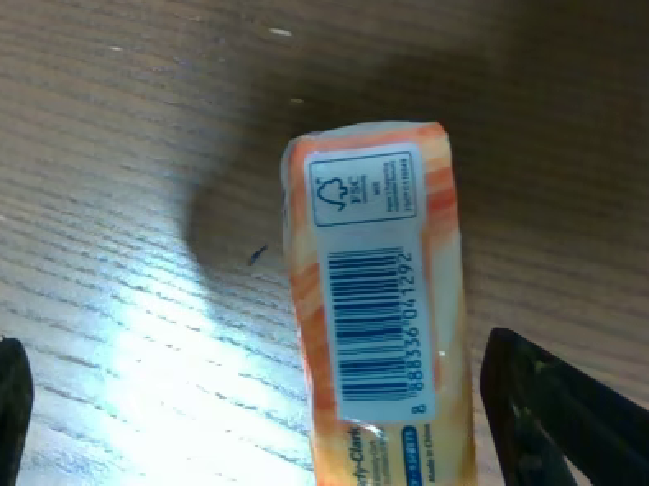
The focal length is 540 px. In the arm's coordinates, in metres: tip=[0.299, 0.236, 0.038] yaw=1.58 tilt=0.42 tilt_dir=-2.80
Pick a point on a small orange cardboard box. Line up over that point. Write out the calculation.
Small orange cardboard box: at (377, 306)
Spot straight below the gripper: (272, 312)
Gap right in the picture ~ 0.022 m
Gap up in the picture ~ 0.017 m
Picture right, in the arm's axes = (cos(yaw), sin(yaw)) = (cos(1.58), sin(1.58)) = (-0.009, 1.000)
Picture up, in the arm's axes = (-sin(yaw), cos(yaw)) = (-1.000, -0.009)
Move = gap right * picture right + gap up * picture up = 0.022 * (-0.009, 1.000) + 0.017 * (-1.000, -0.009) = (-0.017, 0.022) m
Goal = tip + move = (0.299, 0.236) + (-0.017, 0.022) = (0.282, 0.258) m
Length of the move = sqrt((-0.017)**2 + 0.022**2) = 0.028 m
Lined up before the move (within 0.02 m)? 0.028 >= 0.02, so no
